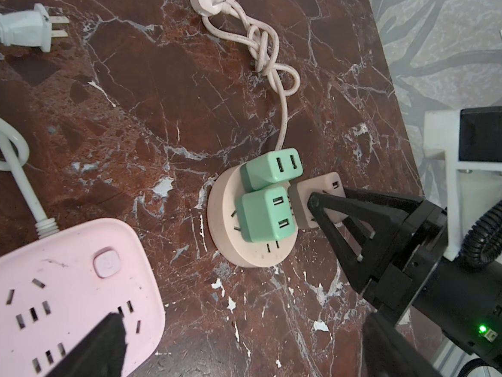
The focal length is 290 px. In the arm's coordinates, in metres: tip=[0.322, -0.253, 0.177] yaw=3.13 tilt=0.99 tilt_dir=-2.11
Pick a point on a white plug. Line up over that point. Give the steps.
White plug: pixel (20, 28)
Going straight down, the gripper lands at: (121, 304)
Error right in the picture ≈ -0.089 m
Error up in the picture ≈ 0.168 m
Picture right, in the arm's axes = (cos(yaw), sin(yaw)) = (cos(3.13), sin(3.13)) = (-1.000, 0.012)
Picture up, in the arm's axes = (-sin(yaw), cos(yaw)) = (-0.012, -1.000)
Move = error right * picture right + error up * picture up = -0.089 * (-1.000, 0.012) + 0.168 * (-0.012, -1.000) = (0.087, -0.169) m
New position = tip + move = (0.322, -0.253) + (0.087, -0.169) = (0.409, -0.422) m
Length of the move = sqrt(0.087^2 + (-0.169)^2) = 0.190 m
Lined up before moving (within 0.02 m)? 0.190 >= 0.02, so no
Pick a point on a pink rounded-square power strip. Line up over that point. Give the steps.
Pink rounded-square power strip: pixel (40, 296)
Going straight down, the gripper lands at: (121, 304)
Error right in the picture ≈ -0.047 m
Error up in the picture ≈ 0.006 m
Picture right, in the arm's axes = (cos(yaw), sin(yaw)) = (cos(3.13), sin(3.13)) = (-1.000, 0.012)
Picture up, in the arm's axes = (-sin(yaw), cos(yaw)) = (-0.012, -1.000)
Move = error right * picture right + error up * picture up = -0.047 * (-1.000, 0.012) + 0.006 * (-0.012, -1.000) = (0.047, -0.007) m
New position = tip + move = (0.322, -0.253) + (0.047, -0.007) = (0.369, -0.260) m
Length of the move = sqrt(0.047^2 + (-0.007)^2) = 0.048 m
Lined up before moving (within 0.02 m)? 0.048 >= 0.02, so no
